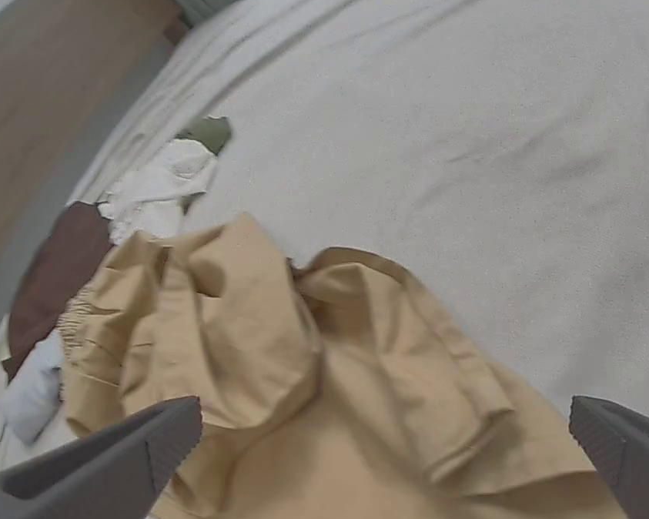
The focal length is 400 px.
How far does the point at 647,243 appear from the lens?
0.606ft

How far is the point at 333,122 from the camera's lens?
1.446 ft

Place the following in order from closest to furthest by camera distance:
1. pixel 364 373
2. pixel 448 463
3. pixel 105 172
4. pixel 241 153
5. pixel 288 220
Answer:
pixel 448 463, pixel 364 373, pixel 288 220, pixel 241 153, pixel 105 172

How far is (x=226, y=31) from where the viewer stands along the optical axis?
3.224ft

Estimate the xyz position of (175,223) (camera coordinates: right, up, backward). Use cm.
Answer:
(-19.4, 4.3, -51.0)

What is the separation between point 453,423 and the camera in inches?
7.13

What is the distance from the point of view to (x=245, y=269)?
0.919 ft

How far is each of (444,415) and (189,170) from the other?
477 millimetres

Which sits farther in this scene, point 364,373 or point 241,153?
point 241,153

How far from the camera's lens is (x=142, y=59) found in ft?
3.978

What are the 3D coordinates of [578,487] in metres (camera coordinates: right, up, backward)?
(0.116, -0.114, -0.156)

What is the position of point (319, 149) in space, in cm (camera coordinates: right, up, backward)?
(-0.7, 12.1, -43.1)

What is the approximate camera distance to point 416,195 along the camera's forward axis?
1.030ft

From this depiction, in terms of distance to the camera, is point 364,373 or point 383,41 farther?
point 383,41

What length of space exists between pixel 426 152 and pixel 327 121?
0.163m

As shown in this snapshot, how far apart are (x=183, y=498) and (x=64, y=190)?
1.001m

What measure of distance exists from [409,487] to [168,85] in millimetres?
1076

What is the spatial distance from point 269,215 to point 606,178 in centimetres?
31.7

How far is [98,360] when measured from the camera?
12.99 inches

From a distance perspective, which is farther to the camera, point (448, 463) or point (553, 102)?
point (553, 102)

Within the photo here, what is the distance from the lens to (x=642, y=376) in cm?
16.1

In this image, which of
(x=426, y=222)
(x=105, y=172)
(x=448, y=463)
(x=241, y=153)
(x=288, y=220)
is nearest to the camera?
(x=448, y=463)

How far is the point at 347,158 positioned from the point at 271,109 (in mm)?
222
